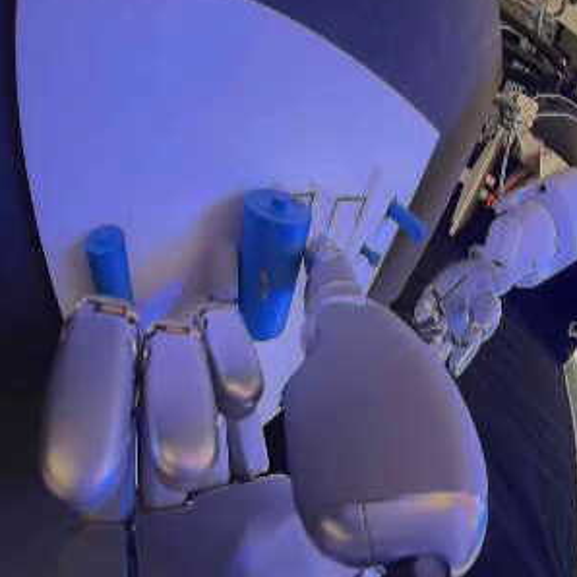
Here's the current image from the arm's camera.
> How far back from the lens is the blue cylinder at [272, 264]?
12.2 centimetres
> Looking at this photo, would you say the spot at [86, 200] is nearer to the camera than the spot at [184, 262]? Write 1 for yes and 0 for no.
1
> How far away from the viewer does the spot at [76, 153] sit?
6.3 centimetres
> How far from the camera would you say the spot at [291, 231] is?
11.5 centimetres
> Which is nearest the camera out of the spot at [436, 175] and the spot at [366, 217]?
the spot at [366, 217]
